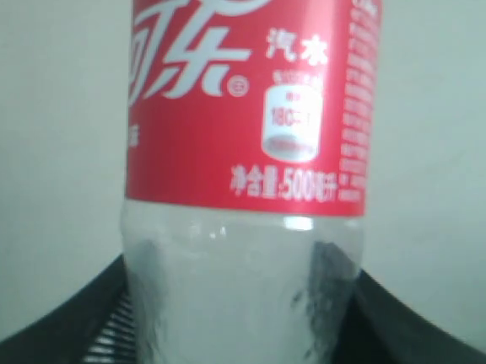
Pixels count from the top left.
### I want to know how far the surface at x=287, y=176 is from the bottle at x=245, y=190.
roughly 0.8 cm

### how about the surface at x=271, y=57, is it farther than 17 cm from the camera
no

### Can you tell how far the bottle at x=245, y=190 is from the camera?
roughly 6.9 cm

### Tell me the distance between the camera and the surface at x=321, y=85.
roughly 7.1 cm

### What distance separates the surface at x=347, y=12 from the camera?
roughly 7.2 cm

